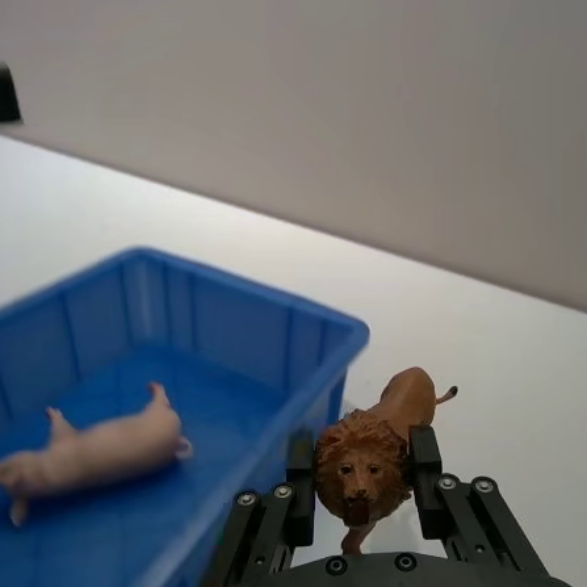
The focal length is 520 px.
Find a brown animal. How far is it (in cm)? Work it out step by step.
Location: (370, 453)
Edges: (341, 419), (408, 478)
Span in pixels = sqrt((408 - 341)**2 + (478 - 419)**2) = 89 px
Physical span ~ 2.7 cm
Distance from the camera = focal length * physical span / span in pixels = 520 * 2.7 / 89 = 15.8 cm
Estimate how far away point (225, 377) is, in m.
0.35
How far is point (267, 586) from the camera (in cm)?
10.2
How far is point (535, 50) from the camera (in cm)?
43.3
